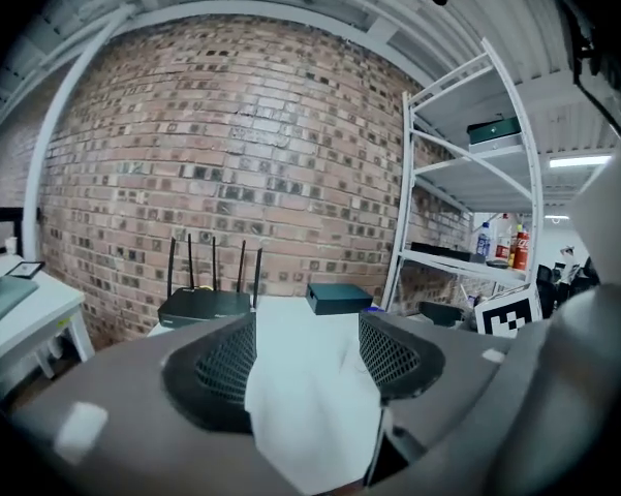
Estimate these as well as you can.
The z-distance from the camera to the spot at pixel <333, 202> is 64.9 cm.
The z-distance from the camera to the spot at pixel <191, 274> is 45.6 cm.
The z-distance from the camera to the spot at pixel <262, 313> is 49.1 cm.
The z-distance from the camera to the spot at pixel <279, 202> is 58.6 cm.
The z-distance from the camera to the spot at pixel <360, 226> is 70.6 cm.
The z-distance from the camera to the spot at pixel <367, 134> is 64.7 cm.
